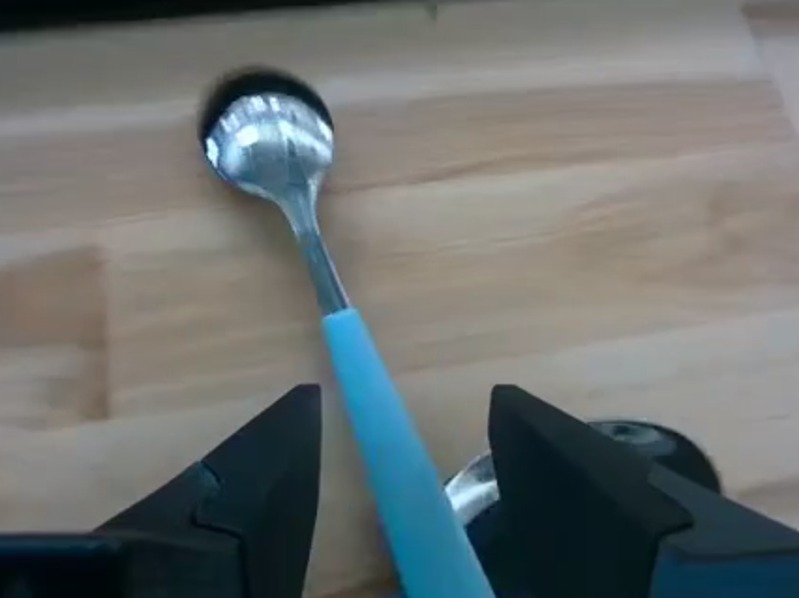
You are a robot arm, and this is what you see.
sideways and up-down TCP shift to the teal-handled spoon at column 308, row 259 ... left 2.0 cm, up 1.9 cm
the teal-handled spoon at column 308, row 259 depth (from camera) ... 13.3 cm
